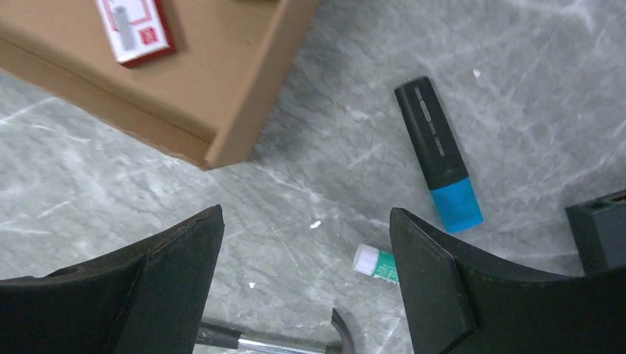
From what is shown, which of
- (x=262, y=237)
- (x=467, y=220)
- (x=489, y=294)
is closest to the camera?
(x=489, y=294)

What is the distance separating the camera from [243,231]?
0.782 feet

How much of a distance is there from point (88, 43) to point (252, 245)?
0.19 metres

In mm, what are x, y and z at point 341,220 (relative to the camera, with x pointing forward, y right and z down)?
(233, 16, 33)

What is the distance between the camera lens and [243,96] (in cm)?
16.6

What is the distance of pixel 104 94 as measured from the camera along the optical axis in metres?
0.22

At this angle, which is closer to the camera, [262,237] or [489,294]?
[489,294]

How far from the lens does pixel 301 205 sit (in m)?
0.23

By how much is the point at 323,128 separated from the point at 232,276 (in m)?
0.13

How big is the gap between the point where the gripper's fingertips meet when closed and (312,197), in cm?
8.4

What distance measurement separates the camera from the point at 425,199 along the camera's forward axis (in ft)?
0.75

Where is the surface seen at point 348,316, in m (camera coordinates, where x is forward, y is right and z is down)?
(0.240, 0.022, 0.106)

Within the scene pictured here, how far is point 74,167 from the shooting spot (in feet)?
0.79

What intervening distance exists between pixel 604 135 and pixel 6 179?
440 millimetres

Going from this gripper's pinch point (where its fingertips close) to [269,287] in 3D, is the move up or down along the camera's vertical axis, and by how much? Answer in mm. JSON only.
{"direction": "down", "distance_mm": 66}

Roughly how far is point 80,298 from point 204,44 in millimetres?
204

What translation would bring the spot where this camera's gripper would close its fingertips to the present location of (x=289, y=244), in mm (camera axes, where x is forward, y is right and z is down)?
(88, -16, 32)

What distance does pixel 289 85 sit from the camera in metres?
0.23

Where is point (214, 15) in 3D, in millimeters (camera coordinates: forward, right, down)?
(222, -73, -112)

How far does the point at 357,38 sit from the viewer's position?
0.724 ft

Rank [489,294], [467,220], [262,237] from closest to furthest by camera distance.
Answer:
1. [489,294]
2. [467,220]
3. [262,237]

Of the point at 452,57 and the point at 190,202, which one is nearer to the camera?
the point at 452,57

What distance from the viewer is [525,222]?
0.739 feet

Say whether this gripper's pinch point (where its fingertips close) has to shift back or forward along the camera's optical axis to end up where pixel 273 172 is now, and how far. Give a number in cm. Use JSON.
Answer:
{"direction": "forward", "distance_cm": 8.4}

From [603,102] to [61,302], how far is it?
11.63 inches

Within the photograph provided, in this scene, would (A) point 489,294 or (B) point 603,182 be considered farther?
(B) point 603,182

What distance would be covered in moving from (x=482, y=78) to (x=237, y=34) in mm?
172
